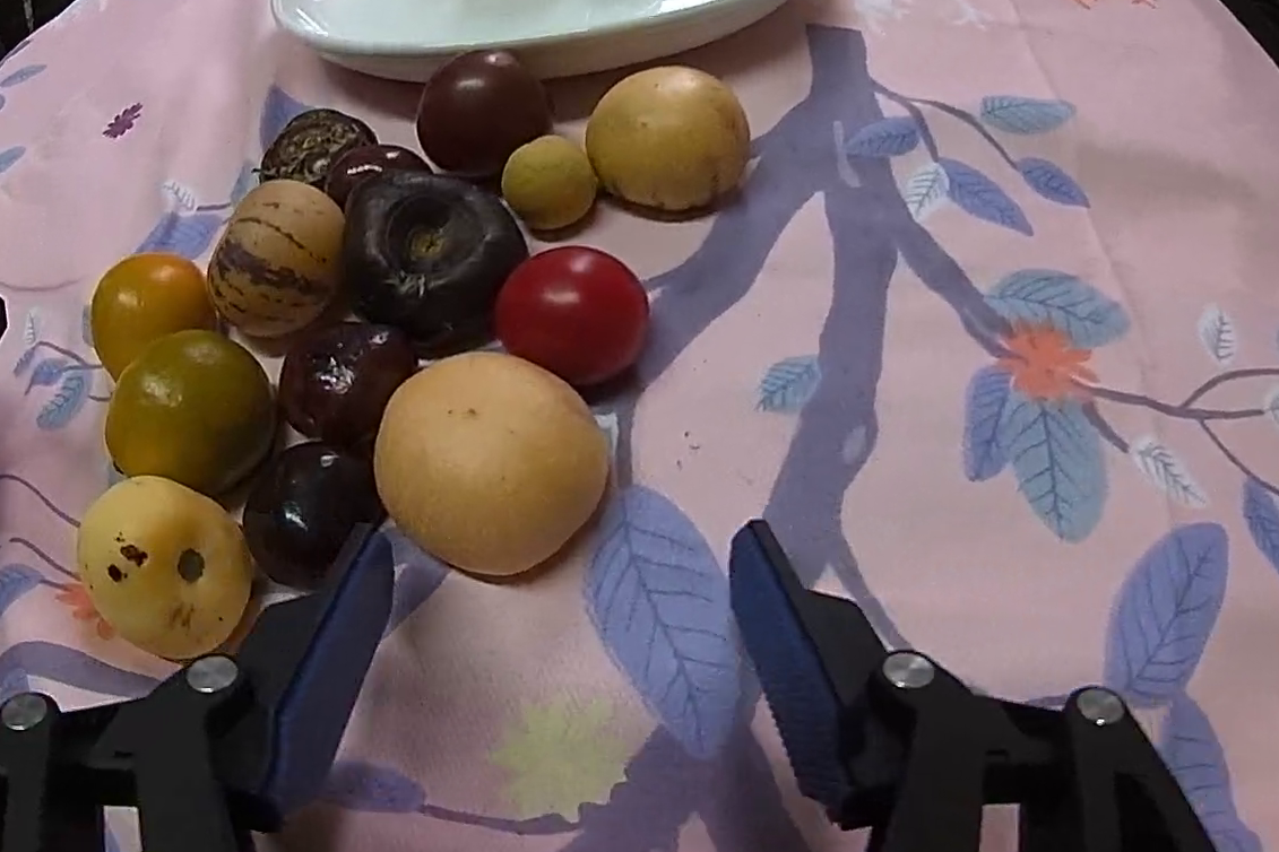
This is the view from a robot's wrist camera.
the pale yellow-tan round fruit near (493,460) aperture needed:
1.7 in
